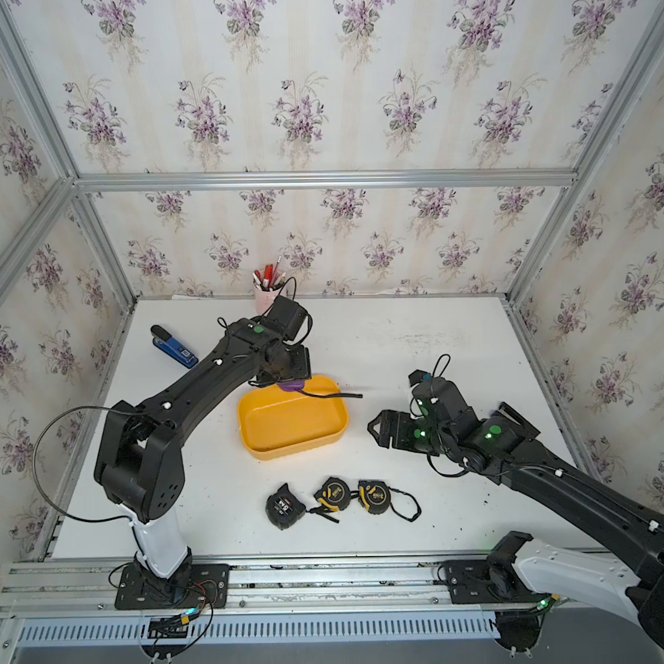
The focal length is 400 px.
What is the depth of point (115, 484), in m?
0.483
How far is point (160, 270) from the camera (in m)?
1.192
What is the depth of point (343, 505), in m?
0.818
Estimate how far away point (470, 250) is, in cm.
116.9
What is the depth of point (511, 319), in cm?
121.0
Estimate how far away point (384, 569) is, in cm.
77.4
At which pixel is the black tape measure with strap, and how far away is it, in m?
(284, 509), 0.800 m
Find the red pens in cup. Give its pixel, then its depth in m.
(270, 280), 1.140 m
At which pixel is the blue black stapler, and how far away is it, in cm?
(162, 340), 106.8 cm
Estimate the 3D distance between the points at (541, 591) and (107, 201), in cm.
119.6
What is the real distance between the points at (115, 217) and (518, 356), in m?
1.141
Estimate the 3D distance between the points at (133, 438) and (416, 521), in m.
0.601
